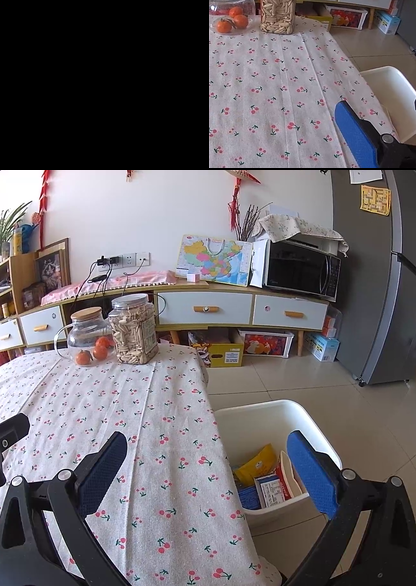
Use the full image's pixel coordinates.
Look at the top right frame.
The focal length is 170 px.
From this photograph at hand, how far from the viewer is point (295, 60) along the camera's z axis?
353mm

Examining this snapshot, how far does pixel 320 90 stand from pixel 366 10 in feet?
3.494

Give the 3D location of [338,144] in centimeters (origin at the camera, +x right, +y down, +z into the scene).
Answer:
(4.3, 9.2, 24.6)

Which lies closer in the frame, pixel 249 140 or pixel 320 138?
pixel 249 140

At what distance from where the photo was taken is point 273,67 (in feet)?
1.076

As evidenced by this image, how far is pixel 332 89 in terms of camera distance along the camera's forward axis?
320 millimetres

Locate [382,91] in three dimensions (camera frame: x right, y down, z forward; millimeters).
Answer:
(247, 31, 556)

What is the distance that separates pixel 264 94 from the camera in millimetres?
279

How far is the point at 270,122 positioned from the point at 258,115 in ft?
0.069

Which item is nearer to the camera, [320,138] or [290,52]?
[320,138]

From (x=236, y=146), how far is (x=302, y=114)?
112 mm

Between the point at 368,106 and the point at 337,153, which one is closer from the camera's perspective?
the point at 337,153

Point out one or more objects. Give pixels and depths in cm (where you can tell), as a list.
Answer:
- glass jug (229, 6)
- cherry-print tablecloth (244, 85): 28.3 cm

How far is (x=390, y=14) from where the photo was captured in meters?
1.217

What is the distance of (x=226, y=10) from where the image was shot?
1.089ft

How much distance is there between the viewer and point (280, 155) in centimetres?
21.6

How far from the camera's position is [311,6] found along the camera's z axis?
113.1 centimetres

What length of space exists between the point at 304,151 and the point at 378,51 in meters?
1.008
